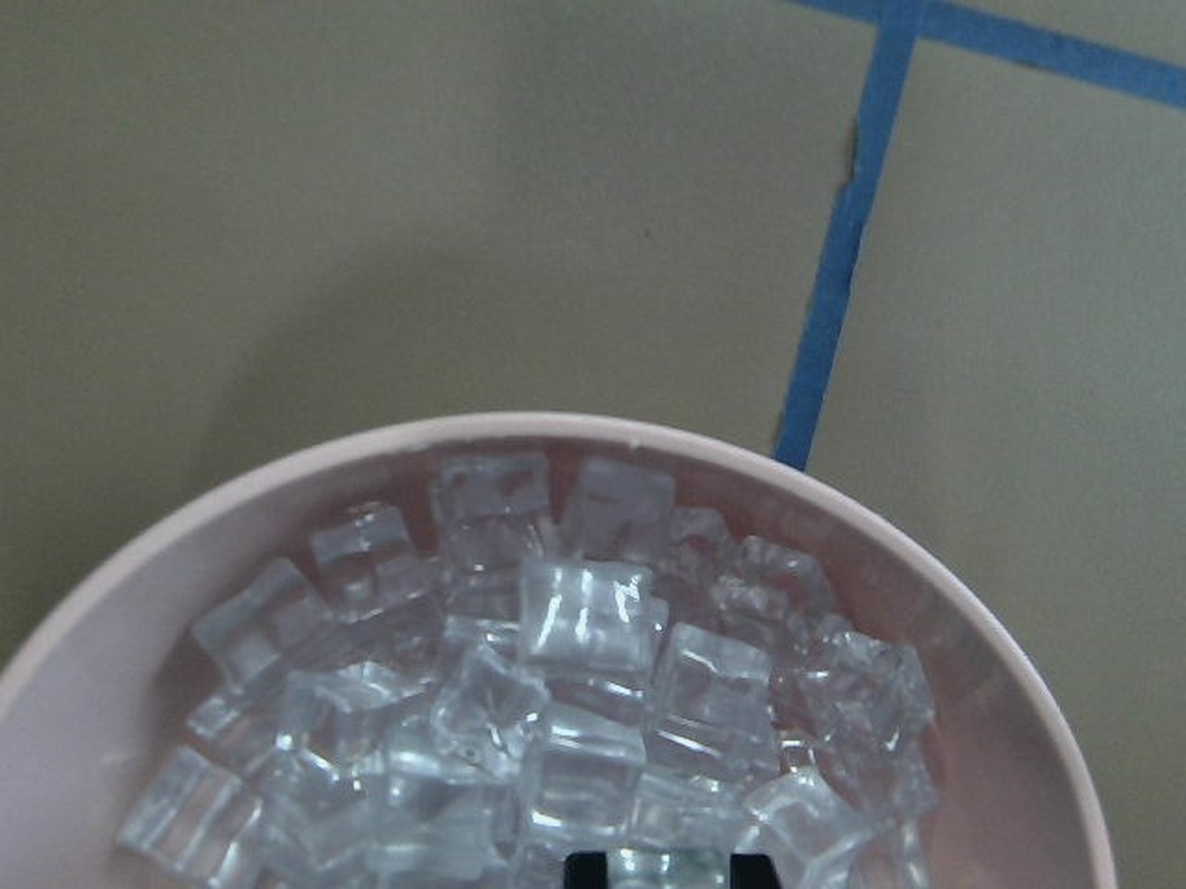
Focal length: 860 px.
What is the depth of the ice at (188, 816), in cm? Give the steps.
Physical size ≈ 2.8 cm
Edge pixels: (146, 790), (257, 858)
Apparent size = sqrt((257 - 146)^2 + (858 - 790)^2) = 130 px
Distance from the camera = focal length * physical size / apparent size = 860 * 2.8 / 130 = 18.5 cm
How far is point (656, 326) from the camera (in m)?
0.23
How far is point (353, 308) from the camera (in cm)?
22.2
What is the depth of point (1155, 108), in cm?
22.7
